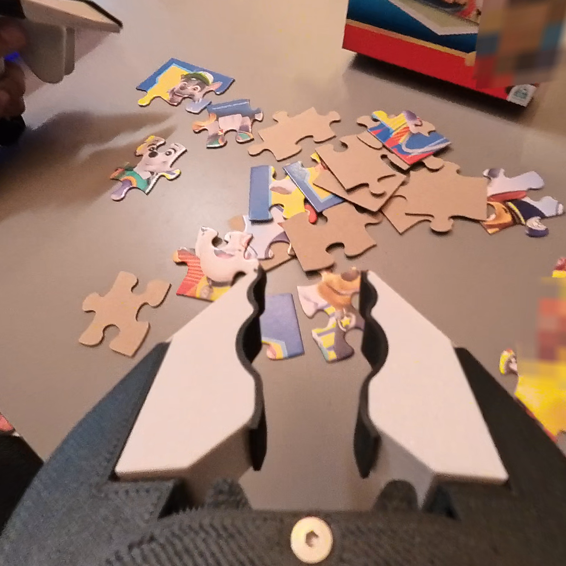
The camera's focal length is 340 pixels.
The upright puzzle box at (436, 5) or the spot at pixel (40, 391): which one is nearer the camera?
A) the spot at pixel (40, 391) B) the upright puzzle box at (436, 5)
A) the spot at pixel (40, 391)
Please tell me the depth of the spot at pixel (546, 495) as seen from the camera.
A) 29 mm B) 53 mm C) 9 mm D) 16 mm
B) 53 mm
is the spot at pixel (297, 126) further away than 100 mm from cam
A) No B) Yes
B) Yes
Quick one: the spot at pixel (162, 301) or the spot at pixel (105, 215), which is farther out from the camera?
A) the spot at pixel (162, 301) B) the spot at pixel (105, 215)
B) the spot at pixel (105, 215)
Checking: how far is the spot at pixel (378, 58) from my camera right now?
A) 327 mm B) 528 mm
A) 327 mm
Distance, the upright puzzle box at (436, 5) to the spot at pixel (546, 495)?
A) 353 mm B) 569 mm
A) 353 mm
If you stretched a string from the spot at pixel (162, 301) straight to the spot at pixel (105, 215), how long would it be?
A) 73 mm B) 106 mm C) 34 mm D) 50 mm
B) 106 mm
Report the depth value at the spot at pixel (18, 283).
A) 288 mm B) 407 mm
A) 288 mm
